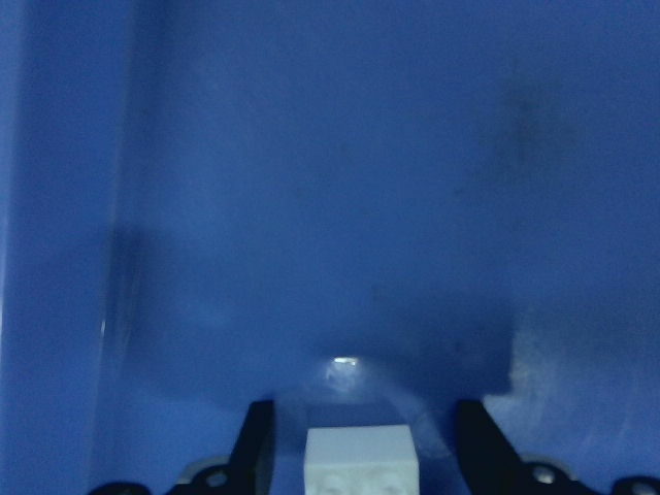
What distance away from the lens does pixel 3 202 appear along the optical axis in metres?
0.115

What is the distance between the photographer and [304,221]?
0.144 m

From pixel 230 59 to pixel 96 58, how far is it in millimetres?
35

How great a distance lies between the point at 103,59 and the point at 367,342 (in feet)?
0.362

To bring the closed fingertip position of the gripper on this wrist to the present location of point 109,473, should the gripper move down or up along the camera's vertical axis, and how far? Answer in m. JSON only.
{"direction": "down", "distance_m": 0.019}

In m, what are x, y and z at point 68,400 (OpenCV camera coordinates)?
(-0.081, 0.046, 0.146)

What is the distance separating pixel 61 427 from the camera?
0.478 feet

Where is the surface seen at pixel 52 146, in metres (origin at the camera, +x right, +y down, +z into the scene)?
(-0.070, -0.026, 0.120)

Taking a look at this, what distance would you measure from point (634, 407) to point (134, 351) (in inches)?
6.35

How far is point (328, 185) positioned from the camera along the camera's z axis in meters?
0.142

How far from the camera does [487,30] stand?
133mm

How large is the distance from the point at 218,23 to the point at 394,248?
8.2cm

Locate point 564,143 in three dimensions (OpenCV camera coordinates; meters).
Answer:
(0.067, -0.031, 0.138)

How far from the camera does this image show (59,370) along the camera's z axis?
0.139 metres

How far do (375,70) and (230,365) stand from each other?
0.100m

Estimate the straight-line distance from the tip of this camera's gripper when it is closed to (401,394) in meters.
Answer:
0.016

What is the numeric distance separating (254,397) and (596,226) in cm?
11.8

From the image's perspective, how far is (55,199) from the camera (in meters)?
0.124

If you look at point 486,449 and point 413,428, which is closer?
point 486,449

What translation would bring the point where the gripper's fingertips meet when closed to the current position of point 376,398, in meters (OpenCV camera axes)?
(0.002, -0.009, -0.006)

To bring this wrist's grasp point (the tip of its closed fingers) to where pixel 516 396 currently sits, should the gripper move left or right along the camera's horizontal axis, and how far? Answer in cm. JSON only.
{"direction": "right", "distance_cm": 4.6}

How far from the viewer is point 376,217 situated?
0.143 meters

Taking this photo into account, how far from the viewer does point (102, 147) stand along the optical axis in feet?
0.440

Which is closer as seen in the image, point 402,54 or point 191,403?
point 402,54

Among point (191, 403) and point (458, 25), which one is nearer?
point (458, 25)
